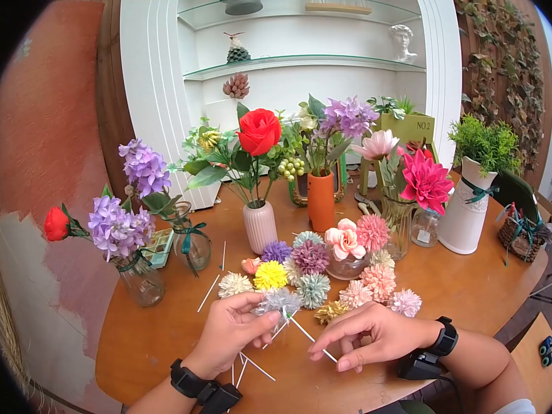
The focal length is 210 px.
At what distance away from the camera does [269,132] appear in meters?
0.24

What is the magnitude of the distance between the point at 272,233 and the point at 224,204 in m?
0.29

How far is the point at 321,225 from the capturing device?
1.593 feet

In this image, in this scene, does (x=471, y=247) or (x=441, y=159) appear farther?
(x=441, y=159)

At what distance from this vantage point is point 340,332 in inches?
7.20

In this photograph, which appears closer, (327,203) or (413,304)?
(413,304)

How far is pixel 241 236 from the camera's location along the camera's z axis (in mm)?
533

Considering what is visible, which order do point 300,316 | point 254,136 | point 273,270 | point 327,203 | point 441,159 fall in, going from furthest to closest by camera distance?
point 441,159, point 327,203, point 273,270, point 300,316, point 254,136

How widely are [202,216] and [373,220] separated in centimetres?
49.1

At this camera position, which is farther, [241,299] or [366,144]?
[366,144]

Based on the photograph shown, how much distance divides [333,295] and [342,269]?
52 mm

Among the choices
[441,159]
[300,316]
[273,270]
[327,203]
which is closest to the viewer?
[300,316]

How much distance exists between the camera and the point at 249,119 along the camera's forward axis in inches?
9.50

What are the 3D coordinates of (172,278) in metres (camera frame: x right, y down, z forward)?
(-0.241, 0.160, 0.425)

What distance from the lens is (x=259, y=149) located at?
248 mm

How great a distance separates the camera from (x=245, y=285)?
35.8cm

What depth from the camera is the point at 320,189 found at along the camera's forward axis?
455 mm

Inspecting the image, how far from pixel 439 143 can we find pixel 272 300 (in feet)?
2.42

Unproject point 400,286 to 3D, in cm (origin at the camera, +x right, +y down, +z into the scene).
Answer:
(24.1, 15.3, 34.0)

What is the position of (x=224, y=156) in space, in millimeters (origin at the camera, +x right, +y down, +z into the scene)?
(-77, -76, 304)

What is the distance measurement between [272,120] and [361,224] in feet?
0.70

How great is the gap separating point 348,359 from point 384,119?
50.2 centimetres

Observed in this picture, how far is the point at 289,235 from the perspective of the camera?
55.0cm
